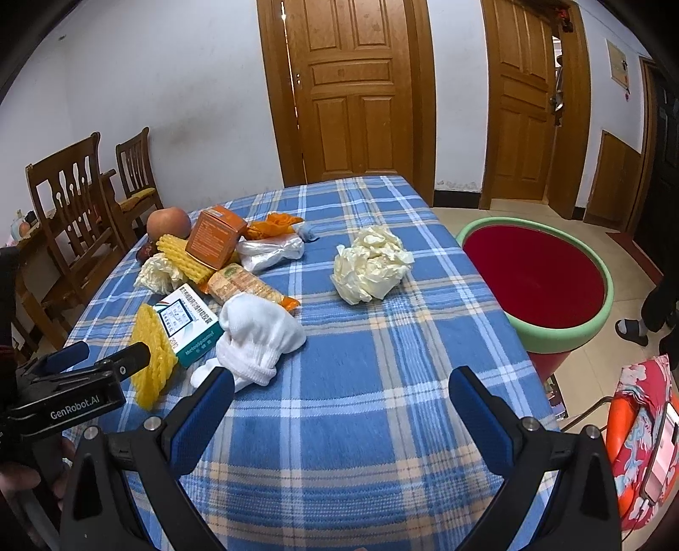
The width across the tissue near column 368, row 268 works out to 49 millimetres.
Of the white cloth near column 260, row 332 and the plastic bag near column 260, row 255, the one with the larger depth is the plastic bag.
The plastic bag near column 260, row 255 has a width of 31 millimetres.
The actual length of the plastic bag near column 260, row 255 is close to 69 millimetres.
